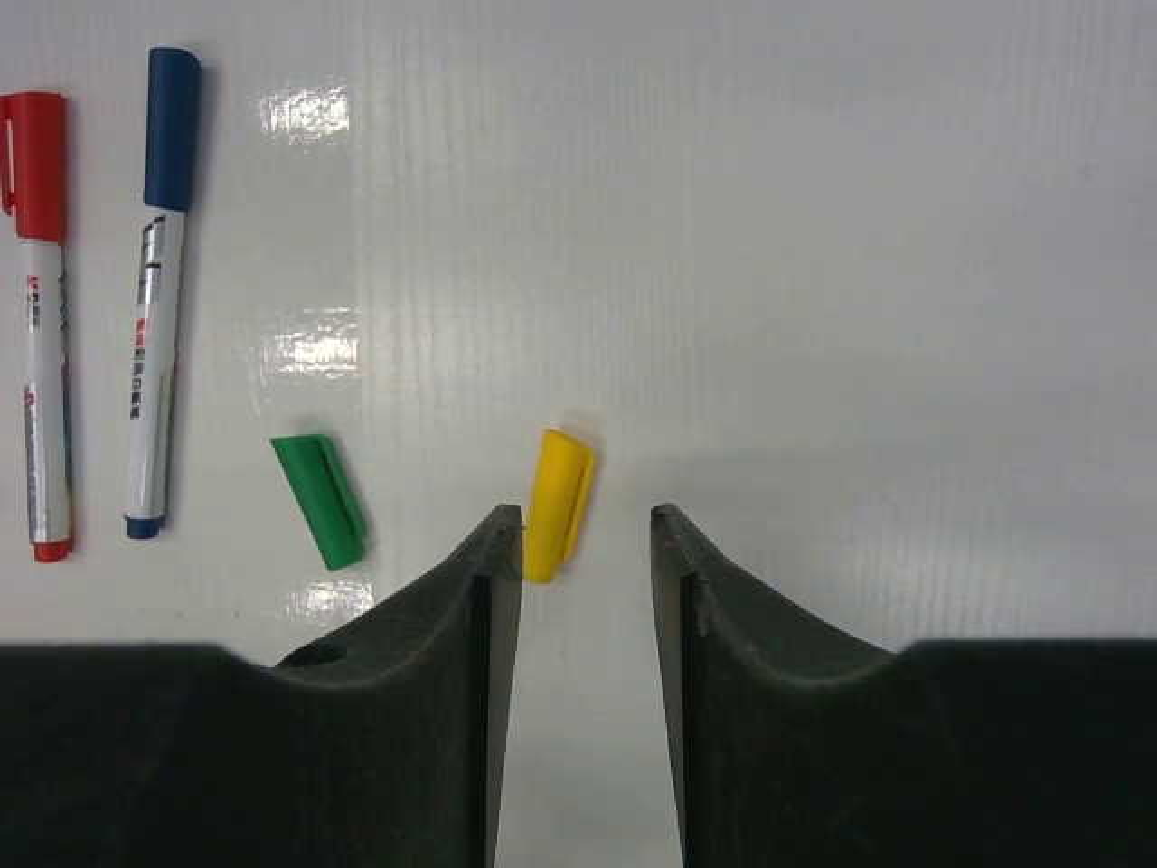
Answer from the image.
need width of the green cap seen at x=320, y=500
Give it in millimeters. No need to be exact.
14
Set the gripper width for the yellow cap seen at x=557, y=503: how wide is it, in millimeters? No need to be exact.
15
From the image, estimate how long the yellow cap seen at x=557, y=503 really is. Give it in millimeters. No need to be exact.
41
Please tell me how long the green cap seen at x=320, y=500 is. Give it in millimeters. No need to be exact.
39
